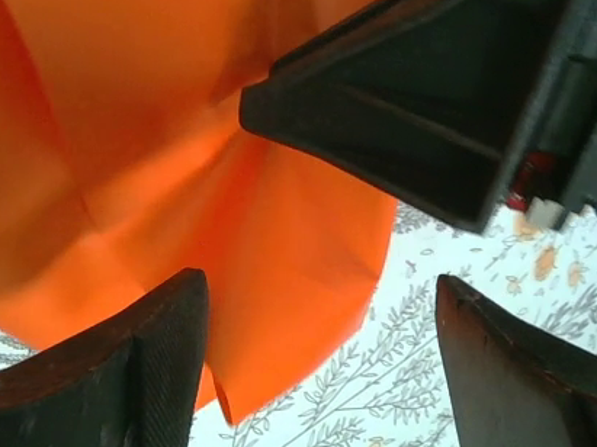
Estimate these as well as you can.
The z-distance from the camera to the spot at pixel 314,354 is 22 centimetres.
In this image, the depth of the spot at pixel 408,86 is roughly 15 centimetres.
The segment joining the spot at pixel 141,70 and the spot at pixel 408,86 has a length of 8 centimetres.
The range from the camera to the spot at pixel 122,60 is 16 centimetres.
Behind the spot at pixel 326,218, at a greater camera distance, sits the spot at pixel 397,443, by 10 centimetres.
The spot at pixel 330,417 and the spot at pixel 314,354 are 6 centimetres apart.
